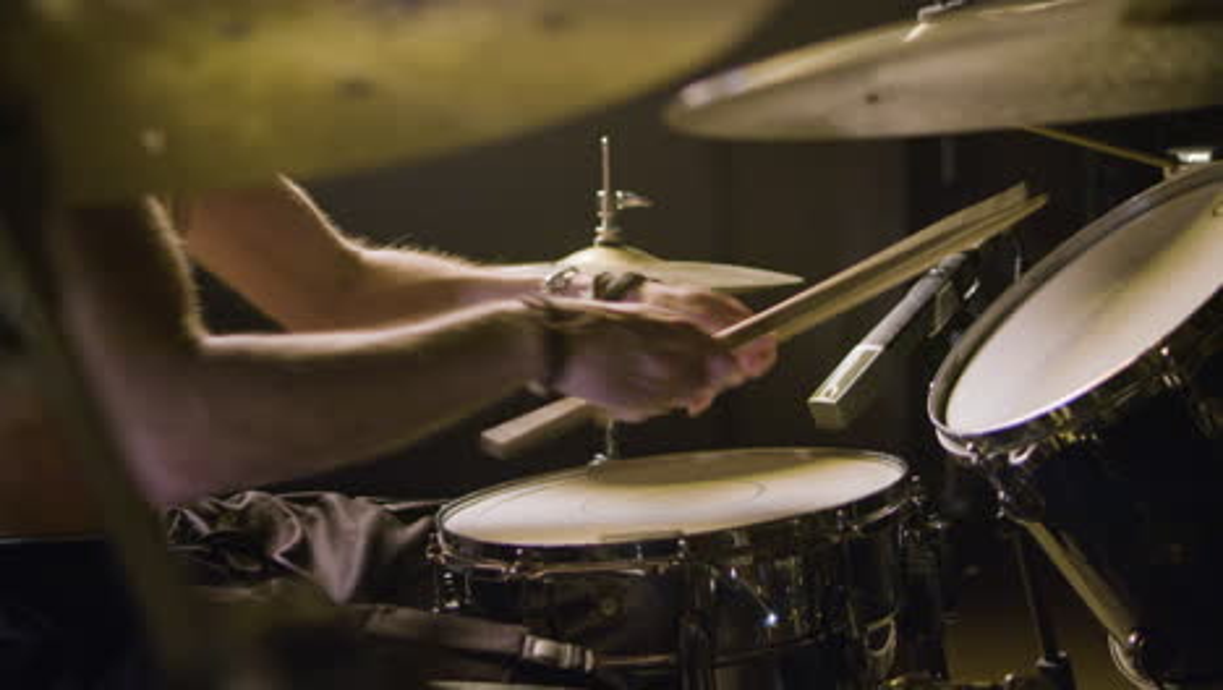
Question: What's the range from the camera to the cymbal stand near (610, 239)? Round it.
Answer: 64in, roughly.

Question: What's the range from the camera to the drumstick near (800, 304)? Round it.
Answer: 53in, roughly.

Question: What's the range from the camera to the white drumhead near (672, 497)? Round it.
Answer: 57in, roughly.

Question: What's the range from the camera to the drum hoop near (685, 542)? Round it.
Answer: 50in, roughly.

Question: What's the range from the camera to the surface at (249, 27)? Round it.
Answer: 35in, roughly.

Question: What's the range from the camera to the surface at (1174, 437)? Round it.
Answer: 50in, roughly.

